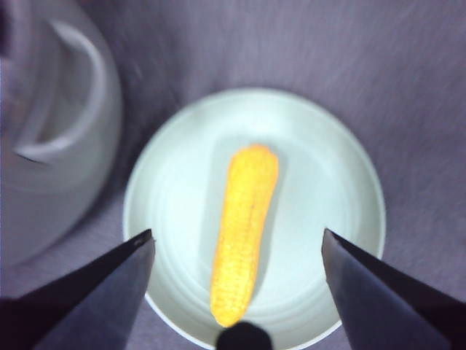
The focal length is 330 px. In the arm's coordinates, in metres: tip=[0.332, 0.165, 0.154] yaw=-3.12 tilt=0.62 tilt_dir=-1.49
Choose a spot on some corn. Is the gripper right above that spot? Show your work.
Corn: pixel (244, 230)
Going straight down, the gripper lands at: (242, 245)
Gap right in the image ≈ 0.001 m
Gap up in the image ≈ 0.010 m
Image right, in the arm's axes = (cos(yaw), sin(yaw)) = (cos(-3.12), sin(-3.12)) = (-1.000, -0.022)
Image up, in the arm's axes = (-sin(yaw), cos(yaw)) = (0.022, -1.000)
Move = gap right × image right + gap up × image up = 0.001 × (-1.000, -0.022) + 0.010 × (0.022, -1.000) = (-0.001, -0.010) m
Goal = tip + move = (0.332, 0.165) + (-0.001, -0.010) = (0.331, 0.155) m
Distance to move = √((-0.001)² + (-0.010)²) = 0.010 m
Lined up (within 0.02 m)? 0.010 < 0.02, so yes
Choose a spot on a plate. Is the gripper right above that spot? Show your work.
Plate: pixel (328, 181)
Going straight down, the gripper lands at: (242, 245)
Gap right in the image ≈ 0.071 m
Gap up in the image ≈ 0.053 m
Image right, in the arm's axes = (cos(yaw), sin(yaw)) = (cos(-3.12), sin(-3.12)) = (-1.000, -0.022)
Image up, in the arm's axes = (-sin(yaw), cos(yaw)) = (0.022, -1.000)
Move = gap right × image right + gap up × image up = 0.071 × (-1.000, -0.022) + 0.053 × (0.022, -1.000) = (-0.070, -0.055) m
Goal = tip + move = (0.332, 0.165) + (-0.070, -0.055) = (0.262, 0.110) m
Distance to move = √((-0.070)² + (-0.055)²) = 0.089 m
Lined up (within 0.02 m)? 0.089 ≥ 0.02, so no
